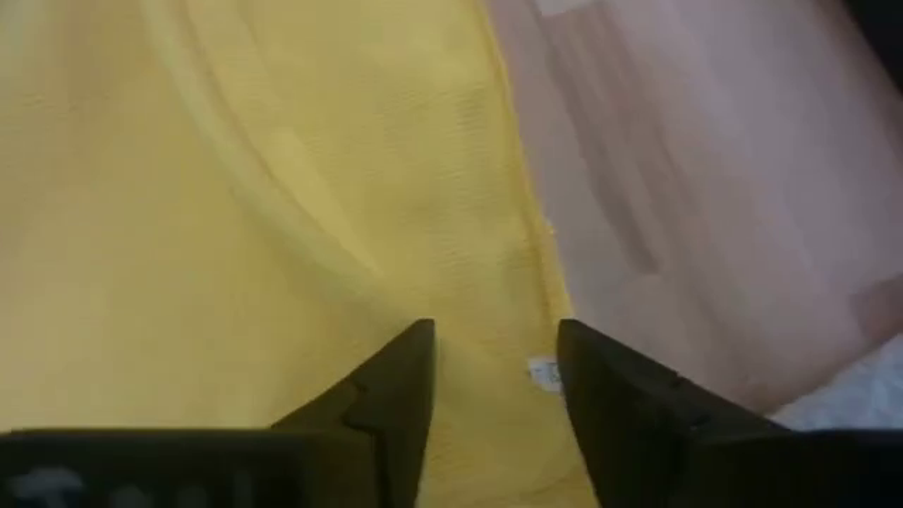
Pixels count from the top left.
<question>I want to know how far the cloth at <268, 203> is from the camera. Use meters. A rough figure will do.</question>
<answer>0.14 metres</answer>
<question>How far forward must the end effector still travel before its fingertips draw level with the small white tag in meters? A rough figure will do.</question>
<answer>0.01 metres</answer>
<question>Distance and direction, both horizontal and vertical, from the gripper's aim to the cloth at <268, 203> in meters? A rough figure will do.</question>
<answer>0.07 metres left, then 0.02 metres up</answer>
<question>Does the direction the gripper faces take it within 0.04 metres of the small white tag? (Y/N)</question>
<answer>Y</answer>
